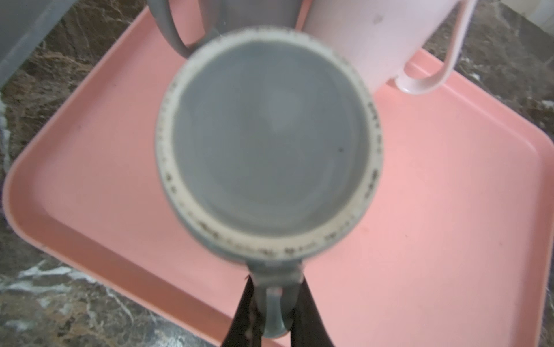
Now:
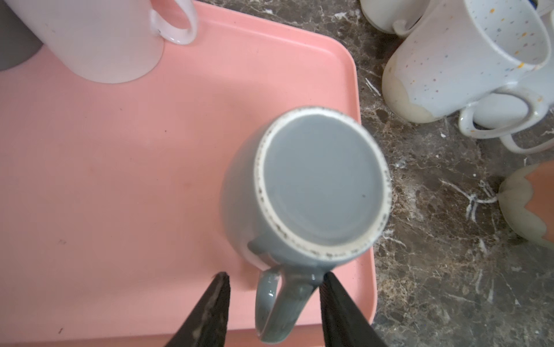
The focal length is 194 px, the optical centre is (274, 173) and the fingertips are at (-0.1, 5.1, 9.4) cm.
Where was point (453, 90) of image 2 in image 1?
out of view
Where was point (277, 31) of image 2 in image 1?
[486, 104]
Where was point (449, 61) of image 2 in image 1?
out of view
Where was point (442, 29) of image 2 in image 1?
out of view
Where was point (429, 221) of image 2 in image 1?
out of view
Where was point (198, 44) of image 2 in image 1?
[415, 96]
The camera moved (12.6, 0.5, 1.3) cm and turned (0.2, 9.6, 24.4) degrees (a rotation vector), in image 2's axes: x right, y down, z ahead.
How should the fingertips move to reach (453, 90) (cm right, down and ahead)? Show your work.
In image 1: out of view, so can't triangulate
Depth by eye ≈ 16.9 cm
Right of the camera ≈ 15.6 cm
Down from the camera ≈ -6.8 cm
From the fingertips = (right, down, depth) - fingertips = (15.6, -6.8, 16.9) - (-0.1, 5.1, 9.4) = (15.7, -11.9, 7.5) cm
Is that point where the fingertips would close? no
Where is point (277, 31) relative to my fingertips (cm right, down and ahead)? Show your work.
In image 1: (486, 104)
Lens distortion: small
Corrected for the turn = (486, 104) rotated by (-0.2, -9.6, -24.4) degrees = (387, 49)
Parallax in x = 387 - 277 = 110 px
Pixels from centre = 387 - 274 = 113 px
Depth = (focal length * move right - pixels from centre * move ahead) / parallax = (194 * 12.6 - 113 * 1.3) / 110 = (2444.4 - 146.9) / 110 = 2297.5 / 110 = 20.9 cm
Right of the camera ≈ 0.3 cm
Down from the camera ≈ -14.4 cm
From the fingertips = (right, down, depth) - fingertips = (0.3, -14.4, 20.9) - (-0.1, 5.1, 9.4) = (0.4, -19.5, 11.5) cm
Is that point where the fingertips would close? no
